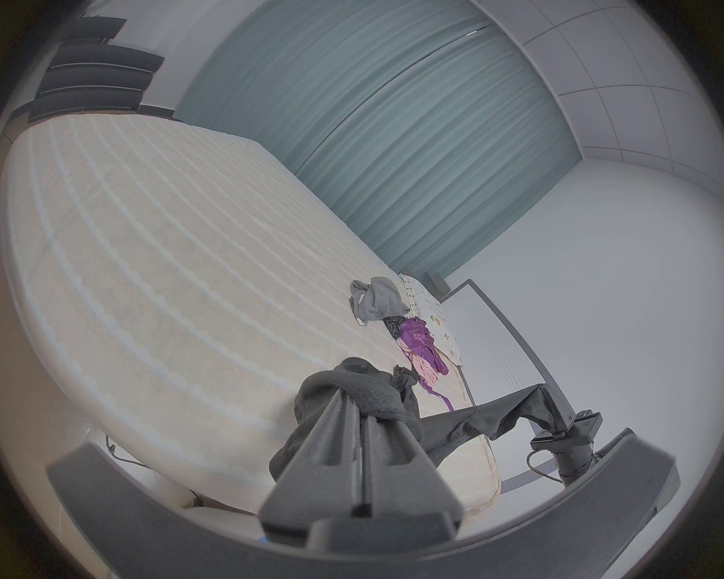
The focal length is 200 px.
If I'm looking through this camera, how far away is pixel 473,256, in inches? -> About 70 in from the camera.
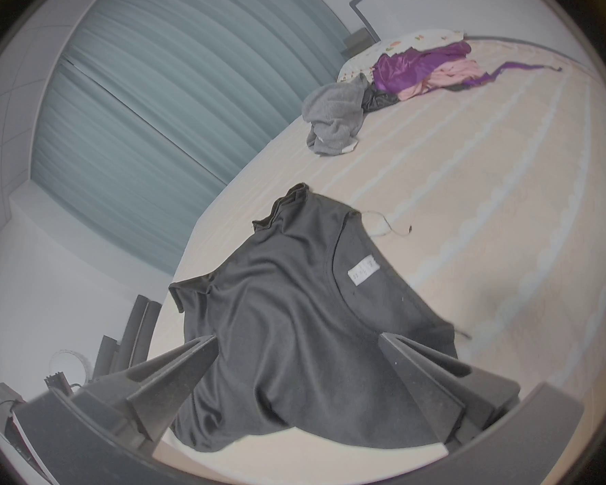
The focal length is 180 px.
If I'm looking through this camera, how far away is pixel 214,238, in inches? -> About 25 in from the camera.
